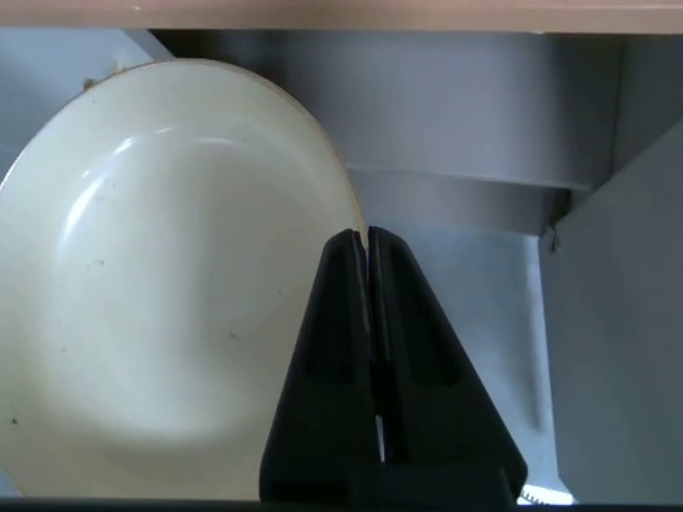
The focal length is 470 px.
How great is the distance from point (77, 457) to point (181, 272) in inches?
2.90

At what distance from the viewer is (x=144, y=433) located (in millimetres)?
167

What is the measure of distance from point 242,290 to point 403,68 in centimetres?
51.0

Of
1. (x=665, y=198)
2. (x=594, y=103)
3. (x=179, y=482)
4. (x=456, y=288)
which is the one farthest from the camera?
(x=456, y=288)

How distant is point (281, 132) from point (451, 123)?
1.518 feet

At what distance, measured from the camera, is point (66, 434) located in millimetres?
163

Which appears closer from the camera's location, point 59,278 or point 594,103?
point 59,278

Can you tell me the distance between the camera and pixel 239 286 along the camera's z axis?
17.3 centimetres

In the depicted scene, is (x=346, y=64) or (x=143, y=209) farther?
(x=346, y=64)

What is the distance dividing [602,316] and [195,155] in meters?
0.484

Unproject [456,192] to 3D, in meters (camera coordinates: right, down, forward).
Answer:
(0.206, -0.114, 0.841)

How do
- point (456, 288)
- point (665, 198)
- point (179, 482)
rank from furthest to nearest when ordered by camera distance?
point (456, 288)
point (665, 198)
point (179, 482)

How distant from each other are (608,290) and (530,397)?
46.0cm

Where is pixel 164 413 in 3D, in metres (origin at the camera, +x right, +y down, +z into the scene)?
(-0.065, 0.058, 0.170)

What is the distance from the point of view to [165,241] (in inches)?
7.09

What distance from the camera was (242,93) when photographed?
158 mm

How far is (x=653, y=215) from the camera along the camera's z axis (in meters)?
0.384

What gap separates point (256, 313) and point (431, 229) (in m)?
0.777

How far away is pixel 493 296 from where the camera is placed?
2.924 ft

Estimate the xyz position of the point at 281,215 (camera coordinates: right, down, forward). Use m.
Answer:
(-0.022, -0.015, 0.167)

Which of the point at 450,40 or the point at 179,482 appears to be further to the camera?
the point at 450,40

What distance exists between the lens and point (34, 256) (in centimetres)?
17.6

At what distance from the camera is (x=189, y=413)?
0.557 ft
